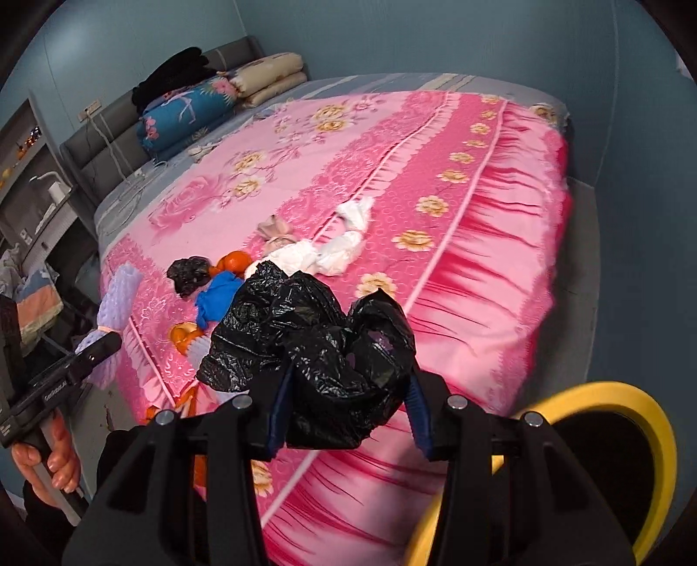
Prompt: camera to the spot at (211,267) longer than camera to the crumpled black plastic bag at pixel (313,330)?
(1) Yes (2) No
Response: (1)

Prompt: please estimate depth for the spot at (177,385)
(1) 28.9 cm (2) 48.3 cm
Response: (1)

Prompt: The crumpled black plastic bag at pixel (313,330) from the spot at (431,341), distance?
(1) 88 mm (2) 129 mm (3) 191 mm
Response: (3)

